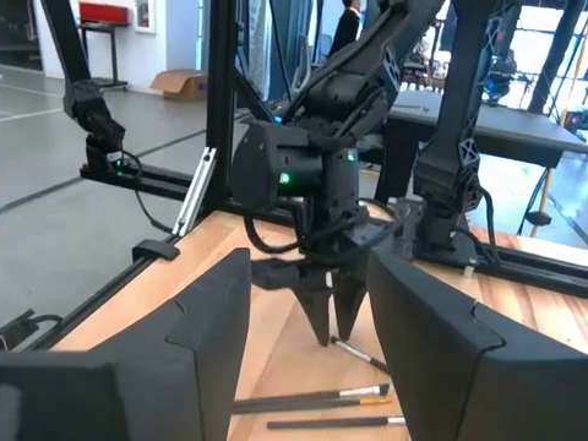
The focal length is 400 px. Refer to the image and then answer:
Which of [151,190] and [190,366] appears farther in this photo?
[151,190]

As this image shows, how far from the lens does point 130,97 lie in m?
4.976

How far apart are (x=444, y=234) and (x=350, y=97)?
334 mm

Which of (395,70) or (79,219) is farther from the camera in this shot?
(79,219)

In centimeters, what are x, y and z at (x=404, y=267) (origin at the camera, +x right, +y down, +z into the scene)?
(2.6, 1.1, 9.4)

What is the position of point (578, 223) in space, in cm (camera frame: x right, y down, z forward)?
(225.3, 2.5, 320.4)

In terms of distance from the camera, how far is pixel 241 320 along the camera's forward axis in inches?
3.59

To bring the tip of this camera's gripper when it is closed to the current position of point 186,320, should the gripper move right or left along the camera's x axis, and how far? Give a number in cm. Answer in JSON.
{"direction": "left", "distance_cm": 2.4}

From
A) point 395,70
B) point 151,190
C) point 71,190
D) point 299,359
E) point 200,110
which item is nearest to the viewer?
point 395,70

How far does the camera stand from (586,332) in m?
0.502

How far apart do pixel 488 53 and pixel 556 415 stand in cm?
52.7

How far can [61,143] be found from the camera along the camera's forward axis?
10.360 feet

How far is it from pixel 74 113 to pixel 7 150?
9.480ft

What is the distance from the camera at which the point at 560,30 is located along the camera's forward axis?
3.877ft

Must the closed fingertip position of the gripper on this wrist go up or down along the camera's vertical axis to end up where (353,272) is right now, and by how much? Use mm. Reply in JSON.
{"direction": "down", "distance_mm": 32}

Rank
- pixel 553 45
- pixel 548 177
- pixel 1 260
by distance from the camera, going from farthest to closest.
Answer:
pixel 1 260, pixel 553 45, pixel 548 177

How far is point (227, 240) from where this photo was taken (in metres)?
0.594

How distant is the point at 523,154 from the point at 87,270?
5.657ft

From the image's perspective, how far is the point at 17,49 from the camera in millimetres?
4789

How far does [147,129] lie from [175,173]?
135.75 inches

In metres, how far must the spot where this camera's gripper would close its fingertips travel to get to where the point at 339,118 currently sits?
0.274

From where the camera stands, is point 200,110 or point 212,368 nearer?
point 212,368

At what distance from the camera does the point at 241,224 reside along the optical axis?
25.41 inches

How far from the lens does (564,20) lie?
3.834 ft

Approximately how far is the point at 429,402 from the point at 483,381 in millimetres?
20

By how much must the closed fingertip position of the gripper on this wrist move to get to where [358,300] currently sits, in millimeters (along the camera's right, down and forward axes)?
(62, 66, 314)

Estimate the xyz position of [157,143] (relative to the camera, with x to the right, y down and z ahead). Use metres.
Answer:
(-1.214, -0.678, 3.467)
